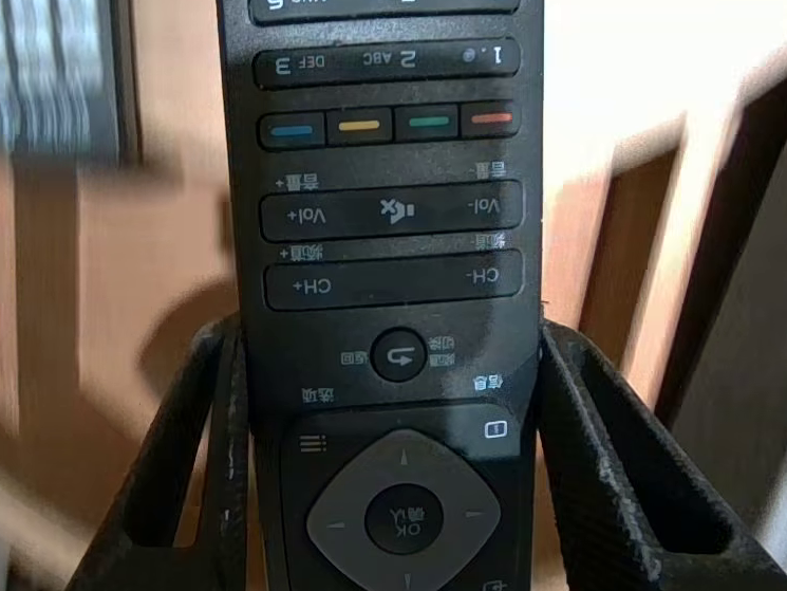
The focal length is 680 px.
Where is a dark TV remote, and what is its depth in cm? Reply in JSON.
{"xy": [381, 58], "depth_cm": 7.9}
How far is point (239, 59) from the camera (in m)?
0.08
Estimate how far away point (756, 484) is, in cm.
54.5
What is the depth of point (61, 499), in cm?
28.4
